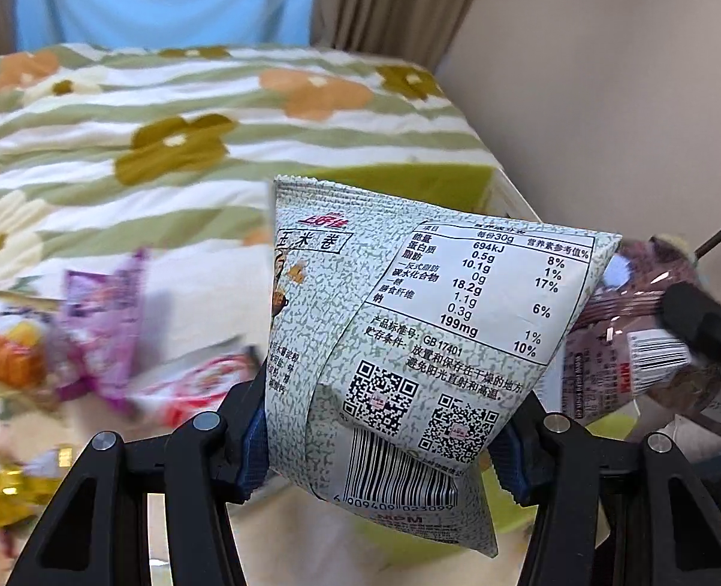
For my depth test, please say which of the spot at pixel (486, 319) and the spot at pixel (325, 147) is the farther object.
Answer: The spot at pixel (325, 147).
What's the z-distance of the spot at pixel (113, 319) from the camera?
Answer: About 249 mm.
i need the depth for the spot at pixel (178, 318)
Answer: About 347 mm.
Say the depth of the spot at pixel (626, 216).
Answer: About 716 mm.
